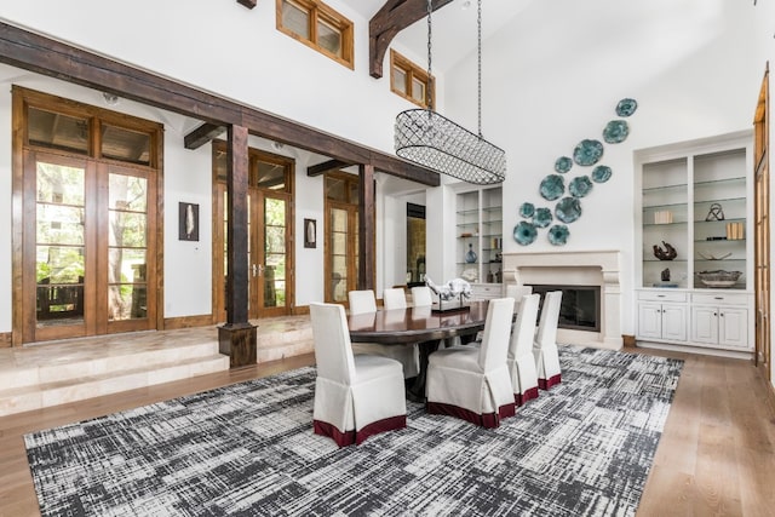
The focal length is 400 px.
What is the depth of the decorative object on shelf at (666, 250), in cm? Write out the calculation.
Edge pixels: (652, 251), (676, 251)
Real size ~ 33.7 cm
Apparent size = 676 - 652 = 24 px
Distance from the camera = focal length * real size / apparent size = 400 * 33.7 / 24 = 561.7 cm
